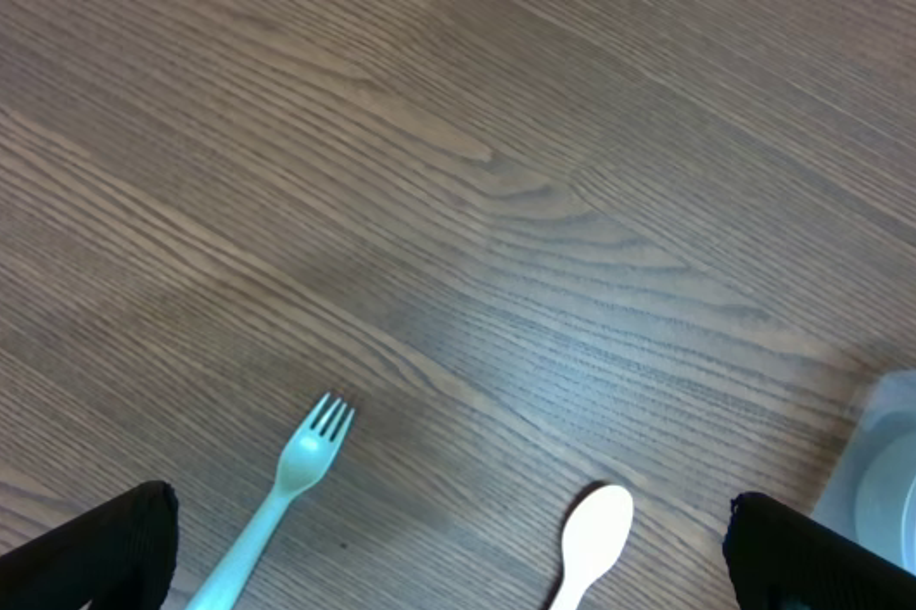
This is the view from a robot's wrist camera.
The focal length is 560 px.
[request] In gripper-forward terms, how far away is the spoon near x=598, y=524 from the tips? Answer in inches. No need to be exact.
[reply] 6 inches
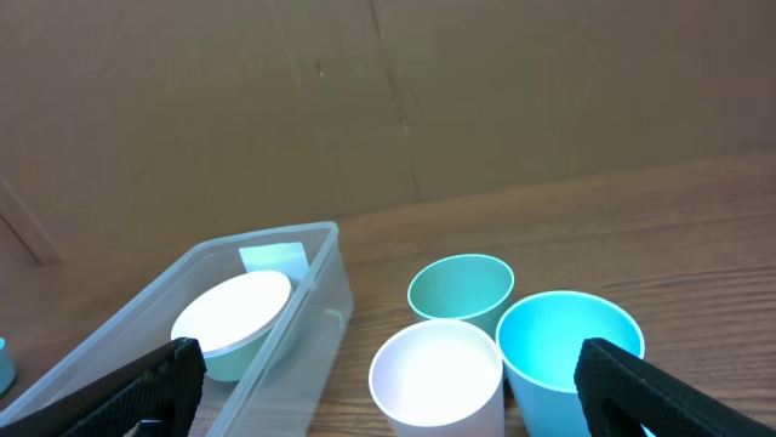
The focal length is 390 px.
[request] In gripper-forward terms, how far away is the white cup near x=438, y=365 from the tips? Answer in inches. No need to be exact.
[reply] 4 inches
